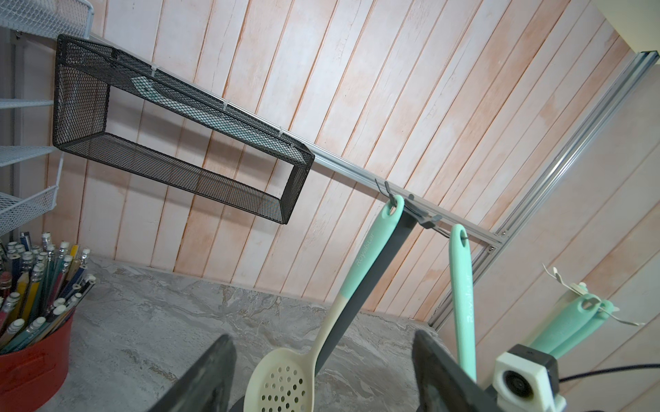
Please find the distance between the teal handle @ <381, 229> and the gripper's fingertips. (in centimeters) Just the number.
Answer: 12.3
